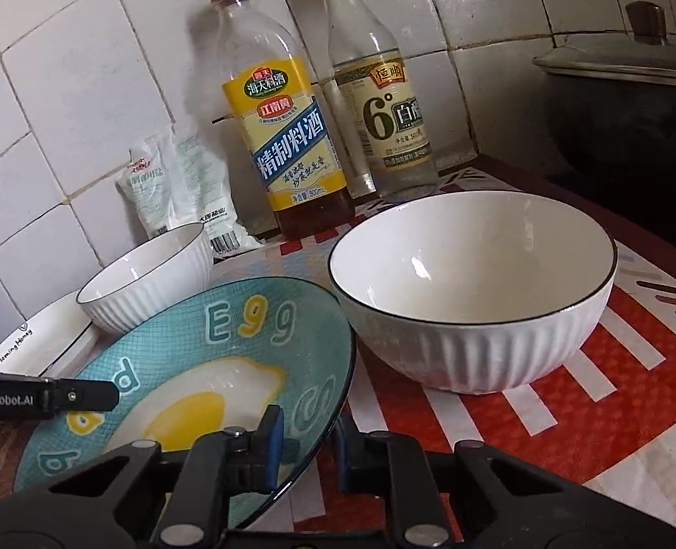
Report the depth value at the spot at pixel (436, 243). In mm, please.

About 206 mm

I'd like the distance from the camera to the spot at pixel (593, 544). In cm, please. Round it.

About 5 cm

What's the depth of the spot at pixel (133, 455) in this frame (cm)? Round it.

About 8 cm

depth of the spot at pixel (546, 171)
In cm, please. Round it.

About 47 cm

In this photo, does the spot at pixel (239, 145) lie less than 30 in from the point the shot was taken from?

Yes

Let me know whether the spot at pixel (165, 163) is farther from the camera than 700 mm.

No

